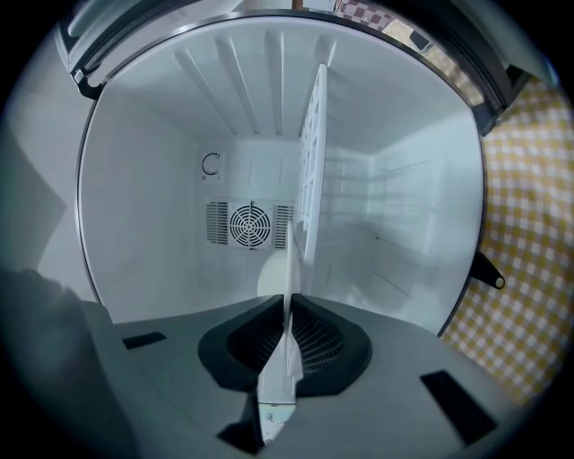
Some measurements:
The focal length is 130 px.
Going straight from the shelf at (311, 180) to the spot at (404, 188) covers 17.6 centimeters.
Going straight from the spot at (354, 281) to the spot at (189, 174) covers 42.0 centimeters.
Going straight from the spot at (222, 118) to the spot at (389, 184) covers 29.6 centimeters.
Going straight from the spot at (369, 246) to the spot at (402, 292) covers 11.4 centimeters.
